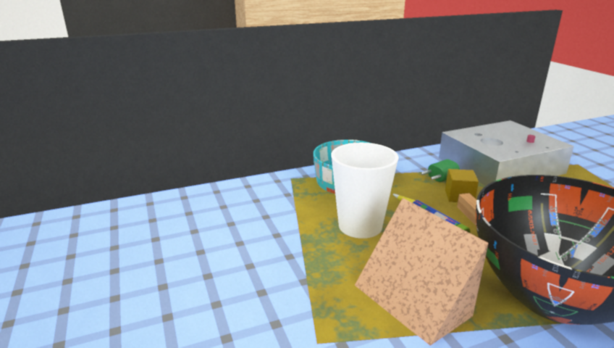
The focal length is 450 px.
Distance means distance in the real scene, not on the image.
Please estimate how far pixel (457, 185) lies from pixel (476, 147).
About 99 mm.
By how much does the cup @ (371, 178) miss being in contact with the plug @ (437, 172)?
About 126 mm.
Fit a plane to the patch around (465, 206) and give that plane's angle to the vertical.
About 1 degree.
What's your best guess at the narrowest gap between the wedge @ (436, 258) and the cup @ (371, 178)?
About 44 mm.
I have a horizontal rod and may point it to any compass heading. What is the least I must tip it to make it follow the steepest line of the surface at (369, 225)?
About 83 degrees.
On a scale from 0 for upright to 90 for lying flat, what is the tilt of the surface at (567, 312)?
About 31 degrees.
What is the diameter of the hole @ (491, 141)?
About 33 mm.
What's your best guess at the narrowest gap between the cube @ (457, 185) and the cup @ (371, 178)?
About 108 mm.
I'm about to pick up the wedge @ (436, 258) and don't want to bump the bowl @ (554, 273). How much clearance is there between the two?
About 7 mm.
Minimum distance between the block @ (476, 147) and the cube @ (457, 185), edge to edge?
About 33 mm.
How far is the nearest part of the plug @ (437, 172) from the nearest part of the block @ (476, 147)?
About 20 mm.
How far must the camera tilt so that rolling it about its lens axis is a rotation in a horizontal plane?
About 64 degrees.
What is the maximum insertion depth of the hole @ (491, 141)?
About 4 mm.
